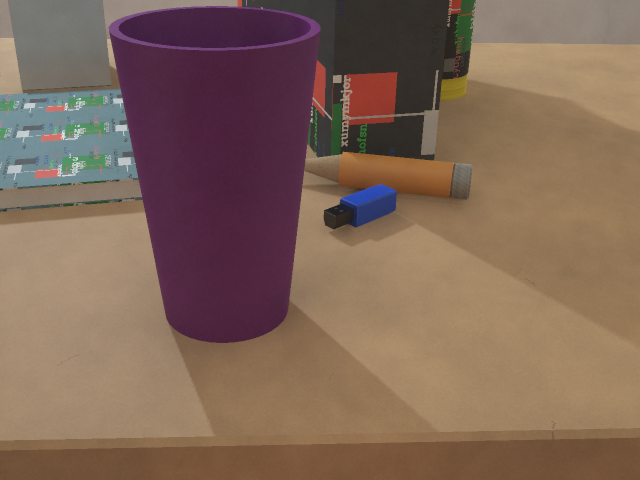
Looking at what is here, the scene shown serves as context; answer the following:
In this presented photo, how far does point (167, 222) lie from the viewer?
247 millimetres

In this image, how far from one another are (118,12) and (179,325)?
11.622ft

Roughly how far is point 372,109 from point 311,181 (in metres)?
0.05

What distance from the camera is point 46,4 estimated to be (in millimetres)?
512

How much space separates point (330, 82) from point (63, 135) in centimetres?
15.1

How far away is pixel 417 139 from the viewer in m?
0.41

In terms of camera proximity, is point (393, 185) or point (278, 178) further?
point (393, 185)

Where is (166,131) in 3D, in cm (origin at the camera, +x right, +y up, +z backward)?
(-4.6, 3.2, -22.8)

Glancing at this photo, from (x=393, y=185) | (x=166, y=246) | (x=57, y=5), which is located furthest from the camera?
(x=57, y=5)

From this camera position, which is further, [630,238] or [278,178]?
[630,238]

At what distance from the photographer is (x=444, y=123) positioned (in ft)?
1.61

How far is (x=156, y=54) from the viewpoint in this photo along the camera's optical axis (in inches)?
8.47

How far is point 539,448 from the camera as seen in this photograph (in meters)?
0.23

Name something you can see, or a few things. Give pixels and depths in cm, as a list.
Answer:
- marker [395, 174]: 37.9 cm

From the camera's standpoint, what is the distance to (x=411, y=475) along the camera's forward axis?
9.24 inches

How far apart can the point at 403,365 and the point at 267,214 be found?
6.9 centimetres

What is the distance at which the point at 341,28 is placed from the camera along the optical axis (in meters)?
0.37

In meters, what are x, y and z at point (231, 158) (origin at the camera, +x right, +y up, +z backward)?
(-0.027, 0.025, -0.230)
